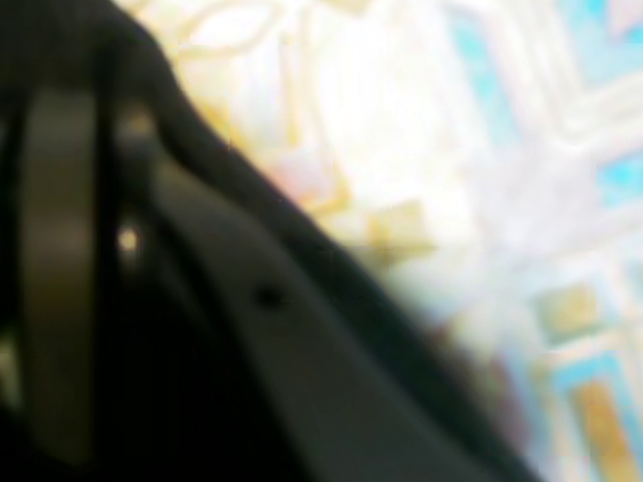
So how far away from us is pixel column 430, row 212 in this picture? Answer in centimetres. Just the number. -> 13.2
Straight-line distance, pixel column 531, row 248 to pixel column 346, row 129? Answer in centimetres. Just the number. -> 3.0
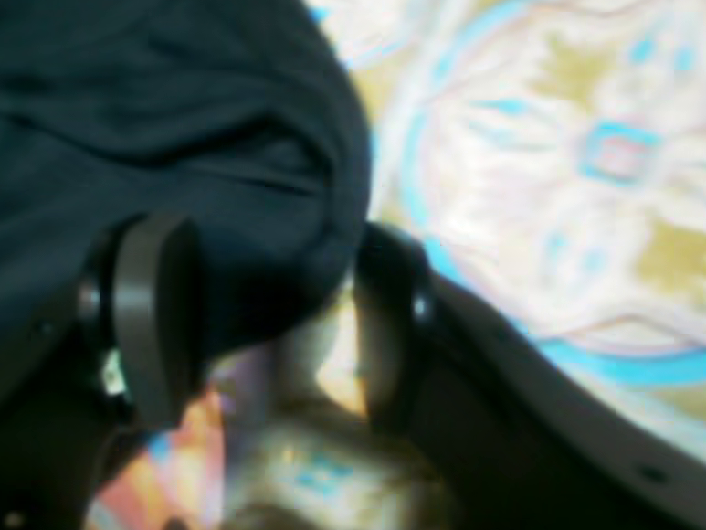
So how far away from us is pixel column 61, row 34 in this picture? Answer in centimetres. Just the number. -> 13.8
Straight-line distance, pixel column 520, row 265 to pixel column 61, row 34? Answer in centimetres. Just the number. -> 14.1
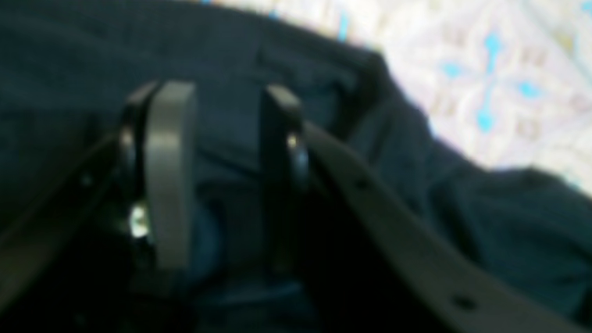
So how far away from us is pixel column 158, row 66 in this picture? Answer in centimetres. Just the number. -> 21.3
Straight-line distance, pixel column 158, row 66 to pixel column 90, row 73? Answer in centimetres. Just the number. -> 3.6
